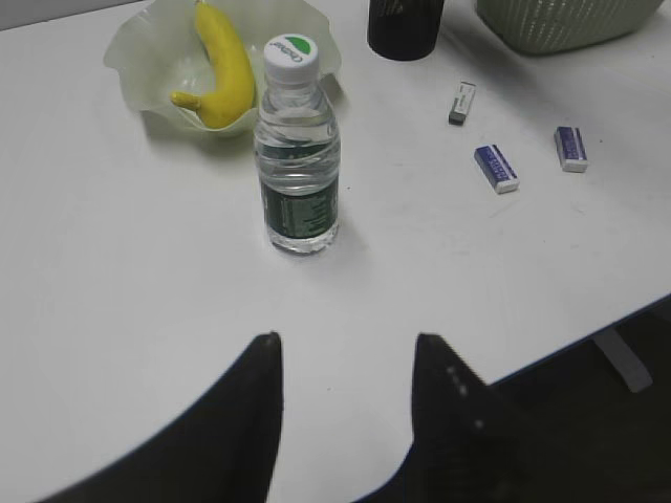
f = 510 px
What does the bottle at (x=299, y=167) measure across? Give it in centimetres. No need to be exact.
Around 5 centimeters.
From where this photo was taken, how far away is the bottle at (x=299, y=167)? Give it in centimetres. No need to be exact.
Around 32 centimeters.
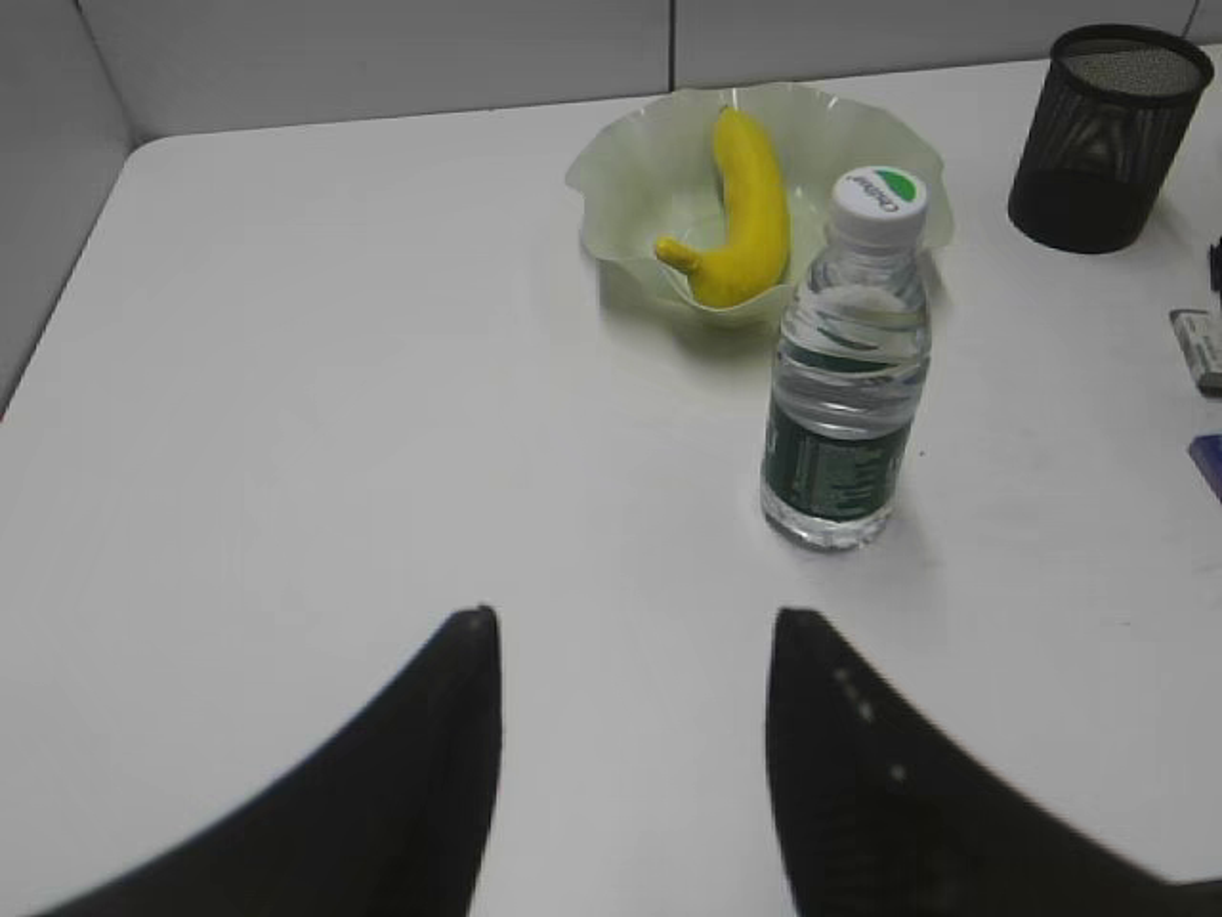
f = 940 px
From where this photo was taken, how far away is the plate at (x=631, y=172)? Give it in centimetres. No need to be exact.
Around 57 centimeters.
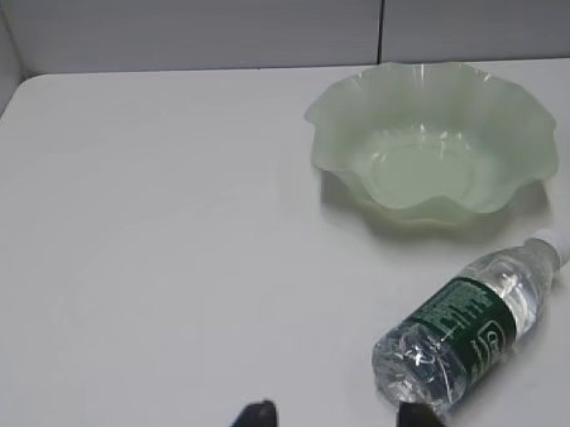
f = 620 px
From where this photo was taken, how far away is the bottle at (x=466, y=326)? Give it in centimetres. No need to be exact.
Around 37 centimeters.
